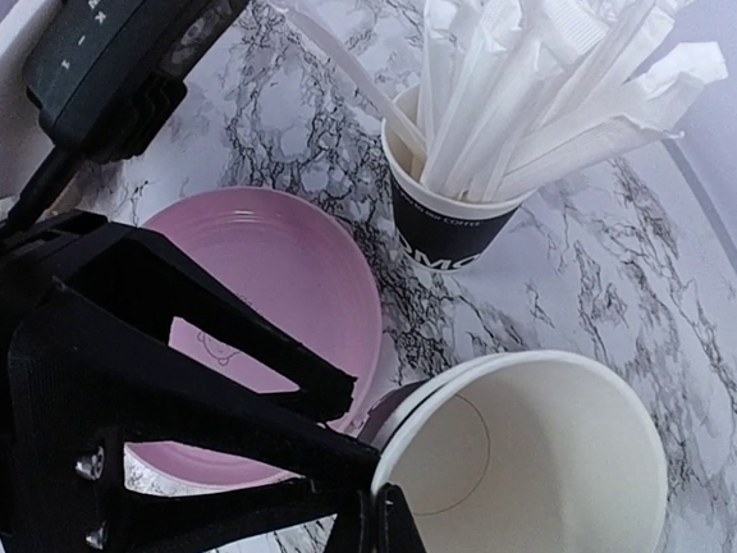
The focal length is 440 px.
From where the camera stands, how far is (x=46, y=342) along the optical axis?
0.174ft

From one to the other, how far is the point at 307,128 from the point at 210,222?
11.7cm

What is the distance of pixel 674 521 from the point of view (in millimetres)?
228

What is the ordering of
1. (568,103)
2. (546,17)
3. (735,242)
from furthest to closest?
(735,242), (568,103), (546,17)

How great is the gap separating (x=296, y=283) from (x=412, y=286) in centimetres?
7.9

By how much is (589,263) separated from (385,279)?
15.6 cm

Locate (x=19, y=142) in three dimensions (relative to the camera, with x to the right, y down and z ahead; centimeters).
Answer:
(-7.8, -3.1, 7.5)

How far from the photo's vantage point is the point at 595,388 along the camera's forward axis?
108 mm

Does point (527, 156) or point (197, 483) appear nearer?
point (527, 156)

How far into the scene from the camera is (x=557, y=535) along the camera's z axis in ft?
0.402

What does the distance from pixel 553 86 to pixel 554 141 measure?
0.030m

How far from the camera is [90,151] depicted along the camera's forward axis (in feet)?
0.220

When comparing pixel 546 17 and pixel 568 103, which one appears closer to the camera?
pixel 546 17

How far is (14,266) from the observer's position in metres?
0.067

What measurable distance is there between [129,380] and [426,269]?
0.820ft

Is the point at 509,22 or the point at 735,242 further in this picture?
the point at 735,242

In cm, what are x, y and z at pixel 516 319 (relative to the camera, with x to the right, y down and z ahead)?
(10.1, 2.9, 28.9)

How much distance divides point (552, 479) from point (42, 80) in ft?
0.580

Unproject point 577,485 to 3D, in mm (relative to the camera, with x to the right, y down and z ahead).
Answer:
(70, 69, 124)

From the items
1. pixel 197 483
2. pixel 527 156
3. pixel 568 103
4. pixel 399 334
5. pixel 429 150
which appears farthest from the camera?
pixel 399 334

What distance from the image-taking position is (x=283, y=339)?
0.401 ft

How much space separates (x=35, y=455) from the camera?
54mm

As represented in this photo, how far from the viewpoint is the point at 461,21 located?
0.103m
